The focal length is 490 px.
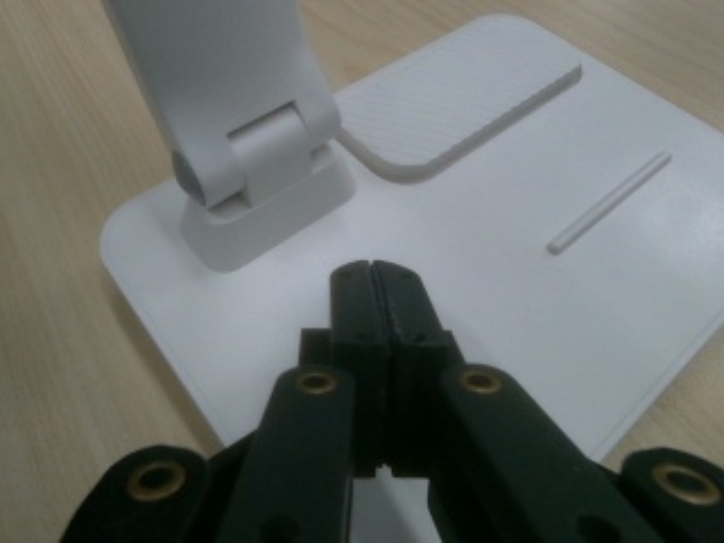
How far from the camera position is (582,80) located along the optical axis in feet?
0.546

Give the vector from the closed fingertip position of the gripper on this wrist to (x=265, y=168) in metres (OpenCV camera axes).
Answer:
(-0.022, -0.030, -0.003)

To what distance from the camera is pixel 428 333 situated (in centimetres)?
7.9

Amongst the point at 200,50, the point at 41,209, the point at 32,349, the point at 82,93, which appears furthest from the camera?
the point at 82,93

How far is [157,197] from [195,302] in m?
0.035

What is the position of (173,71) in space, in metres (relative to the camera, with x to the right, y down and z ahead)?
(-0.037, -0.039, 0.092)

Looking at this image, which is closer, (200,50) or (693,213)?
(200,50)

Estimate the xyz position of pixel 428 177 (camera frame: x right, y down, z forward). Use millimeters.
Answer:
(19, -27, 141)

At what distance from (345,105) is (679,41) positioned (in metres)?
0.160

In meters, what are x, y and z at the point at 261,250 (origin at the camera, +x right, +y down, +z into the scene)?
(-0.026, -0.005, 0.124)

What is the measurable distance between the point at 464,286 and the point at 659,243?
5.5 cm

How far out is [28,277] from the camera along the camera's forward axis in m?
0.136

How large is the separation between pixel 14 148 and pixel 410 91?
13.9 centimetres

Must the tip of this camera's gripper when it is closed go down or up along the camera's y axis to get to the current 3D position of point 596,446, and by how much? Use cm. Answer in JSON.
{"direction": "down", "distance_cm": 3.0}

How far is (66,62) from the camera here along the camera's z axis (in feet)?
0.631

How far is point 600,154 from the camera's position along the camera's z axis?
150 mm

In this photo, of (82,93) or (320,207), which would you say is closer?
(320,207)

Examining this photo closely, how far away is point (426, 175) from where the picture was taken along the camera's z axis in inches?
5.52

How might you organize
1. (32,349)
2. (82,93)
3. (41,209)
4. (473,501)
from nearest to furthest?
(473,501) → (32,349) → (41,209) → (82,93)

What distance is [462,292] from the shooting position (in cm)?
12.3

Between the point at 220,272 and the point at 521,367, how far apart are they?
0.246ft

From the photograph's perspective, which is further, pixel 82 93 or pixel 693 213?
pixel 82 93

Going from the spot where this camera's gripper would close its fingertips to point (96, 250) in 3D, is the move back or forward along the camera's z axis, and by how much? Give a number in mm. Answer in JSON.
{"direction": "forward", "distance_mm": 30}

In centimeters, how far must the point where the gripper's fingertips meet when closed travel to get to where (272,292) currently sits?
2.3

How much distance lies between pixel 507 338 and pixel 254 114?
77 millimetres

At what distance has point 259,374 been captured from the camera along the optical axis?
109 mm

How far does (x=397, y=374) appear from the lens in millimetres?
76
